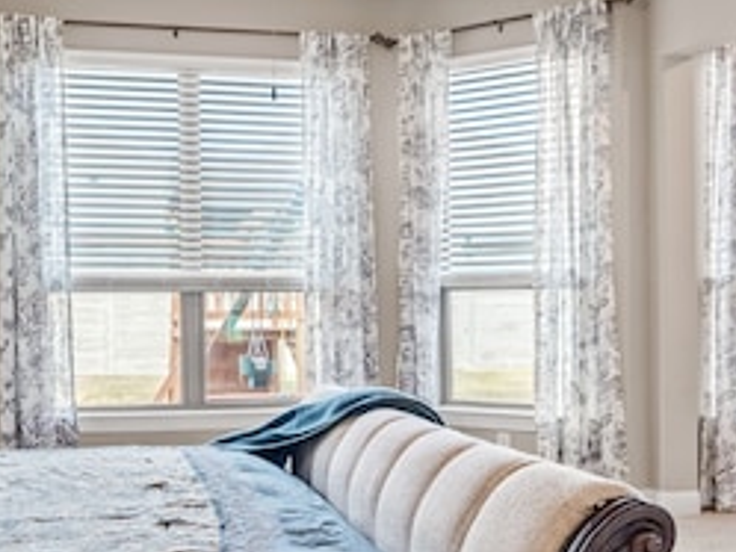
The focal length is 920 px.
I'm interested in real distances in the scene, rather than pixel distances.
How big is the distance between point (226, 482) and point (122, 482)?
0.25 m

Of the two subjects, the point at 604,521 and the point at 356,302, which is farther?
the point at 356,302

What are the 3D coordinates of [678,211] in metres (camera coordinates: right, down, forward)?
(1.59, -0.33, 4.91)

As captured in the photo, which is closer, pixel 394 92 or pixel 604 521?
pixel 604 521

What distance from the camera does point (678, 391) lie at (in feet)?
15.9

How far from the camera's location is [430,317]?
516cm

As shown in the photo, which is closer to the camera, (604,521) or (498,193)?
(604,521)

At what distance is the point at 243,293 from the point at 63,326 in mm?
1020

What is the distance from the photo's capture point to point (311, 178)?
5.16 metres

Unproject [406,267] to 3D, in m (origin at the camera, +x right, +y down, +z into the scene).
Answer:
(0.20, -0.05, 5.18)

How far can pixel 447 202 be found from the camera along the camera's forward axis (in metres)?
5.31

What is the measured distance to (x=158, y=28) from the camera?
5.02 meters

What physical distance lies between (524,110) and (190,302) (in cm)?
215

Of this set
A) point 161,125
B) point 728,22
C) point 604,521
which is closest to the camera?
point 604,521

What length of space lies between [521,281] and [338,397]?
9.04ft

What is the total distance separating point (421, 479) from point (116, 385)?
3508 millimetres

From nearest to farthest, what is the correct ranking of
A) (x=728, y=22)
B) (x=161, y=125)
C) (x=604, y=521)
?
(x=604, y=521), (x=728, y=22), (x=161, y=125)

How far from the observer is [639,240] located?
4.96m

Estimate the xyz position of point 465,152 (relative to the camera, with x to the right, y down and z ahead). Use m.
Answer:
(0.54, -0.70, 5.30)

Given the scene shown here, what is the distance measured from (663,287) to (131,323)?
2848 mm

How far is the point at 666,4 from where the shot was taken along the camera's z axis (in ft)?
15.6

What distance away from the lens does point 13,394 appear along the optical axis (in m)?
4.57

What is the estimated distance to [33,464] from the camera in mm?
2409
